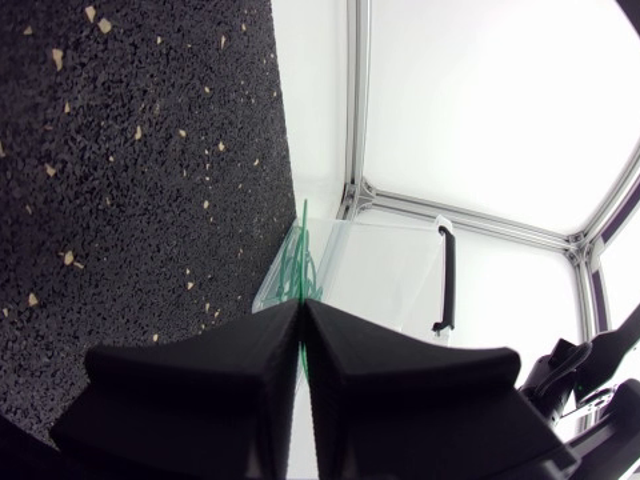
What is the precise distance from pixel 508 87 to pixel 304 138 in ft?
1.507

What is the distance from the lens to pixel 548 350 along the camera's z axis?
1.844ft

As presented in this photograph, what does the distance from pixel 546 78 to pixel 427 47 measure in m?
0.263

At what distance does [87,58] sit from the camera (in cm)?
6.6

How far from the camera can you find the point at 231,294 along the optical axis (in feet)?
0.758

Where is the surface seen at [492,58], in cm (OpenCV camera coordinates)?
(34.3, -34.7, 44.1)

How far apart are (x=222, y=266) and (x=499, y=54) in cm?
60.4

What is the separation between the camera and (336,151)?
60.1 centimetres

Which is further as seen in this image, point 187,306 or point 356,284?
point 356,284

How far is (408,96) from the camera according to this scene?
1.894ft

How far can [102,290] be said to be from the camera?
102 millimetres

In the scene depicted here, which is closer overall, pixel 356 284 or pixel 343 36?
pixel 356 284

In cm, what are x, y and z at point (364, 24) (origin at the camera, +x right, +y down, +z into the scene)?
(8.7, -39.3, 45.0)

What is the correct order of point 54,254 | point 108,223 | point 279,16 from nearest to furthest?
point 54,254
point 108,223
point 279,16

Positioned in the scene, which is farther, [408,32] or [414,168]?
[414,168]

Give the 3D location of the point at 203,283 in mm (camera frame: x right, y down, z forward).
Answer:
(-76, 29, 187)

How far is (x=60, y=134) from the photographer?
2.64 inches

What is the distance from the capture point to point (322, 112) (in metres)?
0.419

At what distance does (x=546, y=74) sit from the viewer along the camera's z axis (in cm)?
41.3

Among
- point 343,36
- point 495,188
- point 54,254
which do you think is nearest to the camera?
point 54,254

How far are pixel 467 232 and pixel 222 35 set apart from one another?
0.808 meters

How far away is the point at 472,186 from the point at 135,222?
0.772 meters

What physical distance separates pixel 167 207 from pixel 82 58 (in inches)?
3.33
